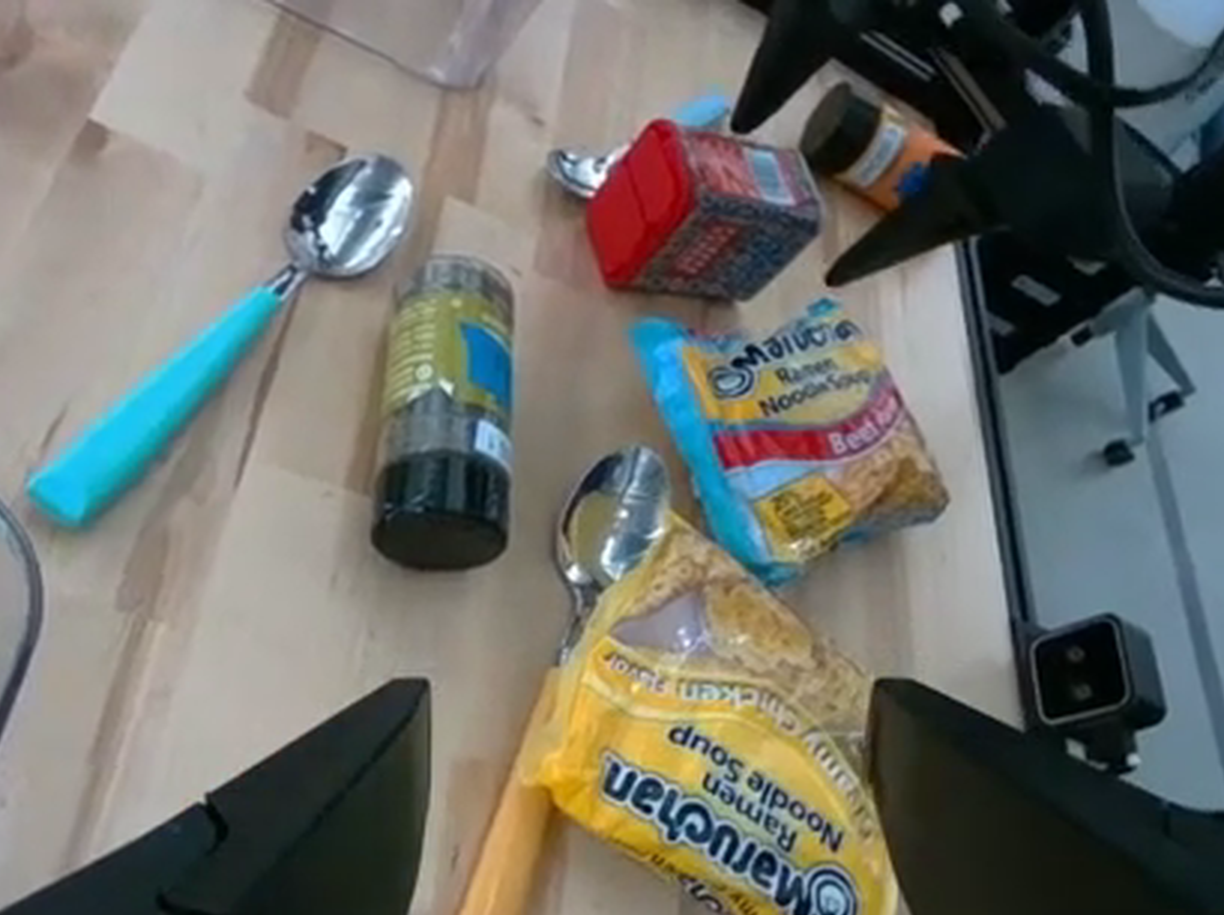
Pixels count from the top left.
Is the spice bottle located at (x=438, y=527) narrow enough to fit between fingers that open to 0.06 m?
Answer: yes
If the robot picked up the spice bottle located at (x=438, y=527), would it need to carry it left or right to reach the red-lidded container located at (x=704, y=207)?
Answer: right
Pretend the robot grabs the packet located at (x=785, y=414) and brings it to the spice bottle located at (x=438, y=527). Does the gripper carry it left or right in the frame?
Answer: left
To reach the packet located at (x=785, y=414) in this image, which way should the red-lidded container located at (x=704, y=207) go vertically?
Answer: down
In the robot's view, is the red-lidded container located at (x=704, y=207) wider than 0.2 m?
Answer: no
